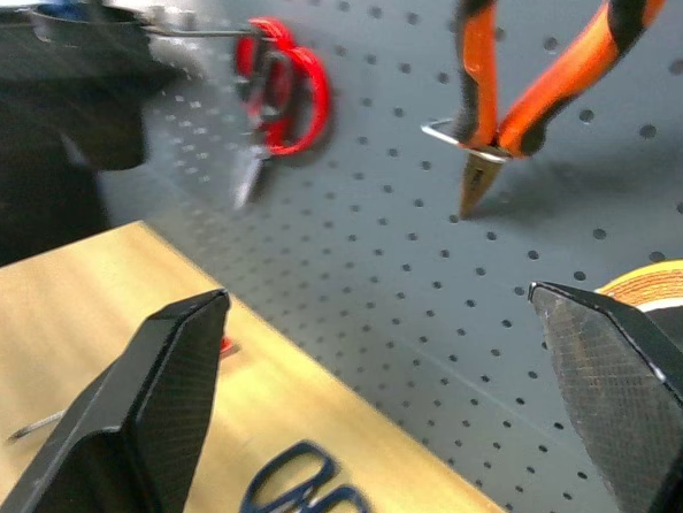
Question: How far away from the viewer does the spot at pixel x=196, y=175 sit? Round it. Say it as you would aloud.
Answer: Seventeen inches

Question: i need the depth for the spot at pixel x=384, y=291
Round it. Say it as you would aloud.
Answer: Twelve inches

Question: I need to know which of the spot at pixel x=388, y=388 and the spot at pixel x=412, y=66 is farther from the camera.
Answer: The spot at pixel x=388, y=388

Question: Distance of the spot at pixel x=177, y=183 from the lens? Round it. Say it as you would aloud.
Answer: Nineteen inches

